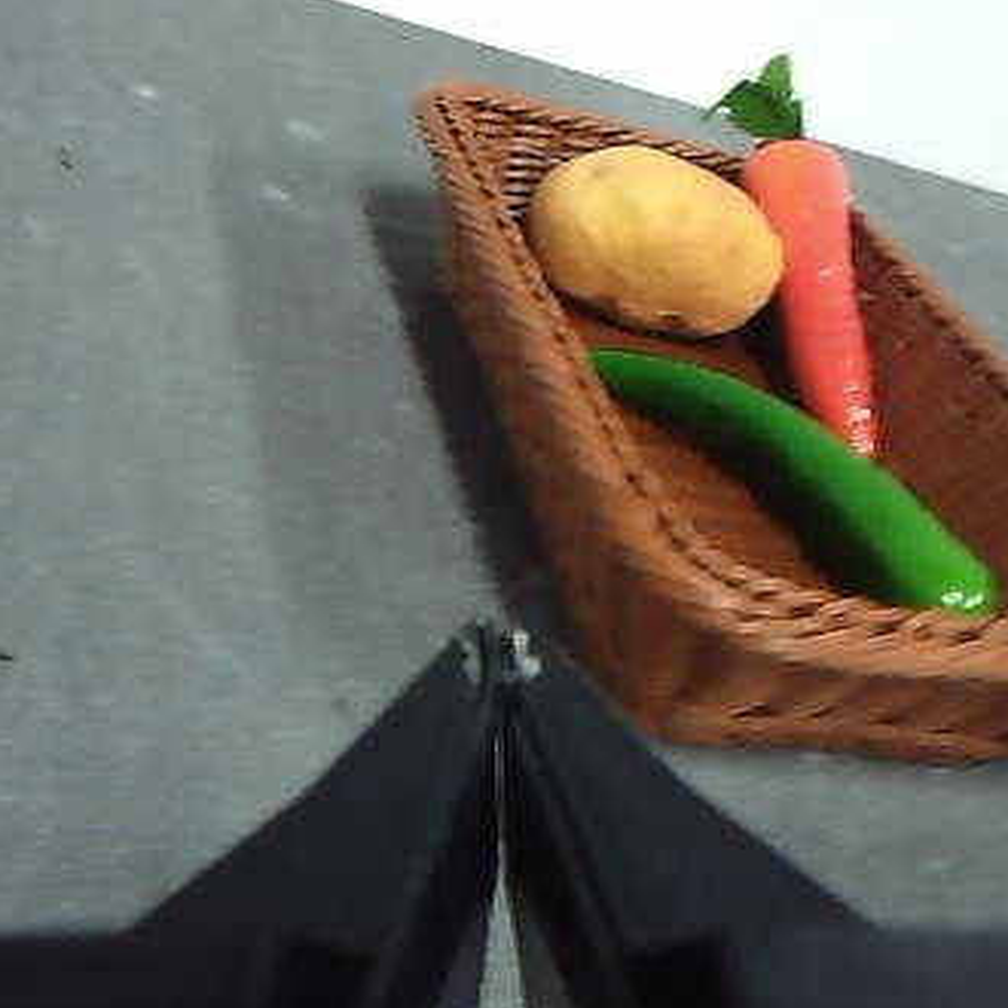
Prompt: If the photo were rotated 180 degrees, would the yellow-orange fruit seen at (655, 242) be to the left or right of the red-orange carrot?
Response: right

Prompt: Would a small pan to the left move the brown wicker basket seen at (722, 600) closer to the edge of the picture?
Response: yes

Prompt: From which side of the photo should a sideways-moving cover start so that the red-orange carrot stays visible longer than the yellow-orange fruit seen at (655, 242), left or right?
Response: left

